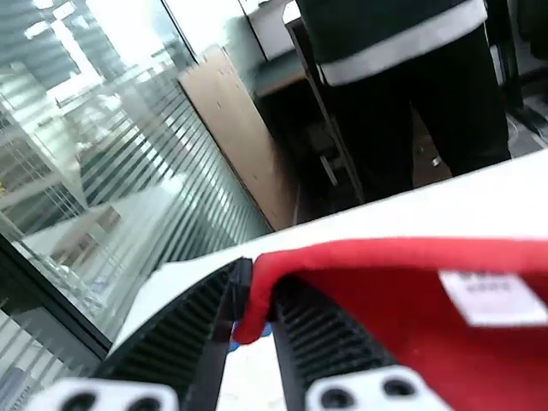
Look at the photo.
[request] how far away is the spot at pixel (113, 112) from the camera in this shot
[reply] about 0.961 metres
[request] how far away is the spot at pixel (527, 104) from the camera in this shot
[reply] about 1.933 metres
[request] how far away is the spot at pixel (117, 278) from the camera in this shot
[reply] about 0.822 metres
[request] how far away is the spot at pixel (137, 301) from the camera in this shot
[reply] about 0.742 metres
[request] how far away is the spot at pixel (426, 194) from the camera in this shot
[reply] about 0.591 metres
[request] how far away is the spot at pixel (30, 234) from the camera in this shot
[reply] about 0.684 metres
